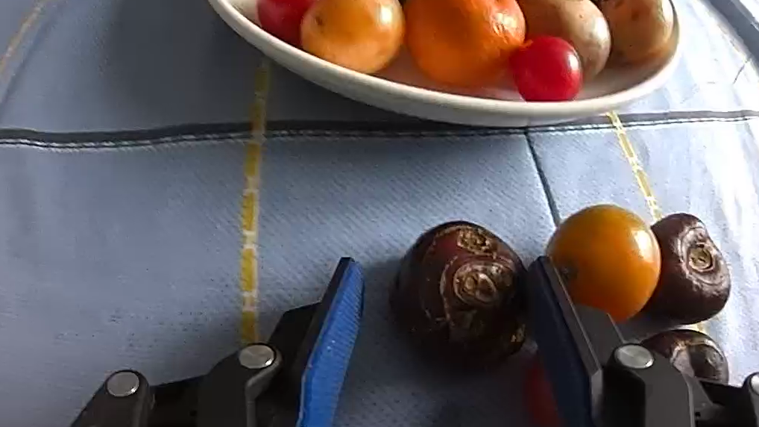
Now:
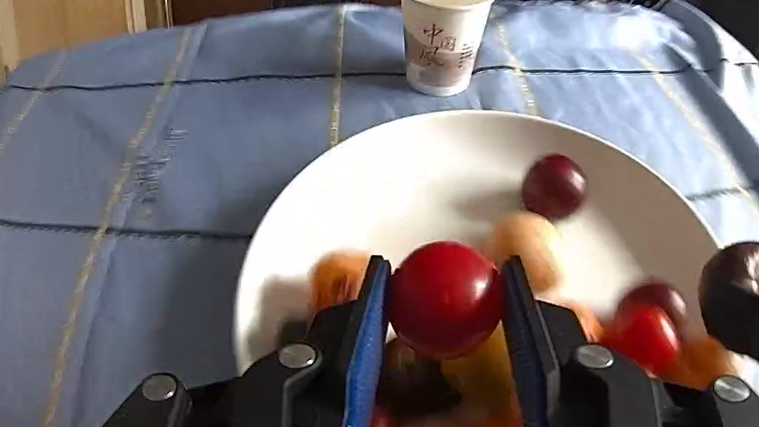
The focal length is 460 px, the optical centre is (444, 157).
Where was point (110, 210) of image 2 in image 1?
out of view
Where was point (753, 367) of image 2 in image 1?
[693, 79]
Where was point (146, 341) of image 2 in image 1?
[107, 5]
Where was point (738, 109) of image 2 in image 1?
out of view
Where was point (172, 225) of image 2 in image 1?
out of view
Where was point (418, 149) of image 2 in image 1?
out of view
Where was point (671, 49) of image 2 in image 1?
out of view
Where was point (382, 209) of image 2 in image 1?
out of view
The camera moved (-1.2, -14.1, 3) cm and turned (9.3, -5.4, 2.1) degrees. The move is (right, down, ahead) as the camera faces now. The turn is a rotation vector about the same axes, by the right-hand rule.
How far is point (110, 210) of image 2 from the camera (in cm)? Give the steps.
In image 1: out of view, so can't triangulate
Depth ≈ 24.8 cm
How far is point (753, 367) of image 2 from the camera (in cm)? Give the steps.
In image 1: (693, 79)
Lens distortion: too large to triangulate
Depth ≈ 21.0 cm
